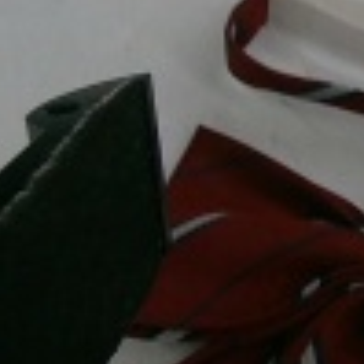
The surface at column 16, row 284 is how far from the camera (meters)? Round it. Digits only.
0.08
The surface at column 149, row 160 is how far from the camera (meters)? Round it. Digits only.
0.10
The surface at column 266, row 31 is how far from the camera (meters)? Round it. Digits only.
0.21
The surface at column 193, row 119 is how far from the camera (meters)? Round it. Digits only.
0.21
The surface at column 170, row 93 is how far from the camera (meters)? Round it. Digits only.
0.21
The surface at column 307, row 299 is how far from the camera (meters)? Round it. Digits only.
0.18
